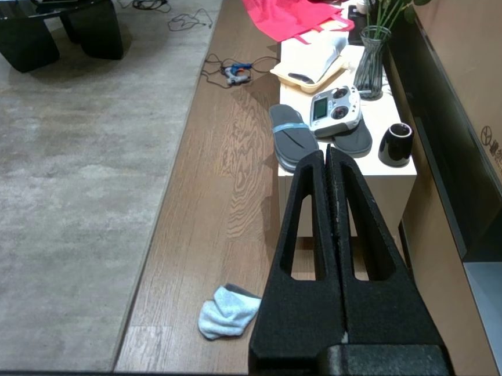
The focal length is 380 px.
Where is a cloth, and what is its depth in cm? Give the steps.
Position in the image: (227, 311)
Edge pixels: (214, 339), (240, 288)
Apparent size = √((240 − 214)² + (339 − 288)²) = 57 px
Physical size ≈ 17.0 cm
Distance = focal length × physical size ÷ apparent size = 380 × 17.0 ÷ 57 = 113.3 cm
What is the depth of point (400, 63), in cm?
137.8
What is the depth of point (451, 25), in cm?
98.9
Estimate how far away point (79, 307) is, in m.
1.153
